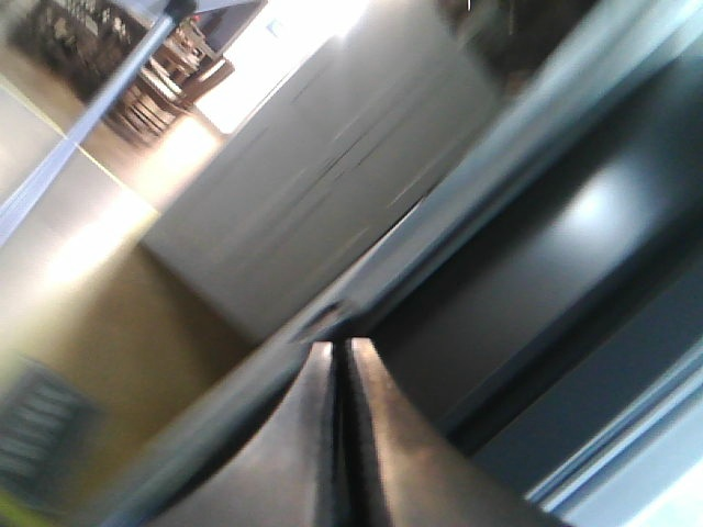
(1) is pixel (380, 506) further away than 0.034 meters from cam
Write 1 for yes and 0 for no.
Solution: 1
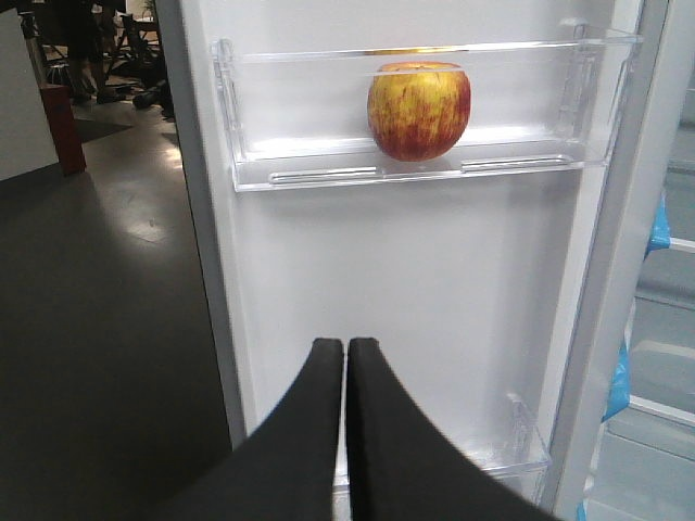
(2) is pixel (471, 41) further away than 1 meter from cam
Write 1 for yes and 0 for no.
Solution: 0
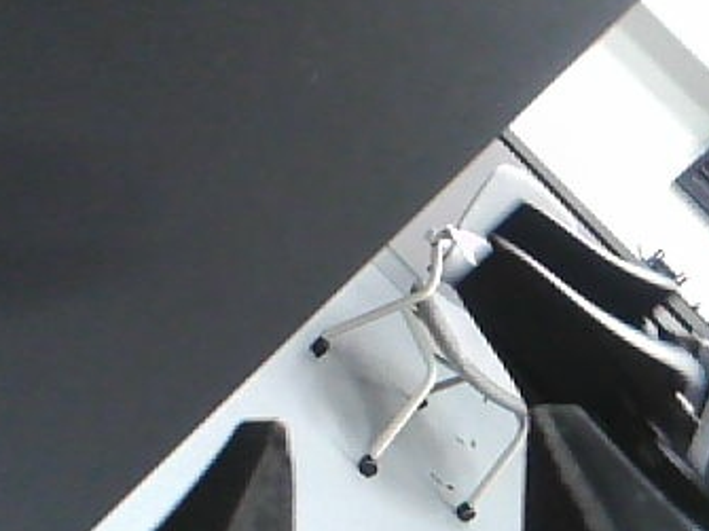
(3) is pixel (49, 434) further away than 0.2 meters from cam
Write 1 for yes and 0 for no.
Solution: 1
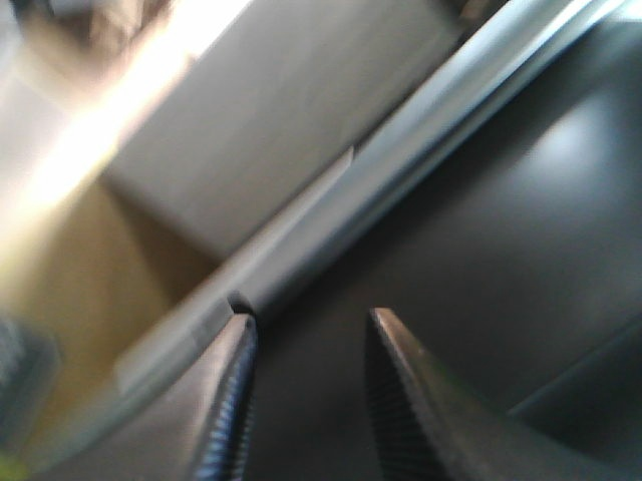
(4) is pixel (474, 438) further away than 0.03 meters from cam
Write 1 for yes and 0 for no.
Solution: 1
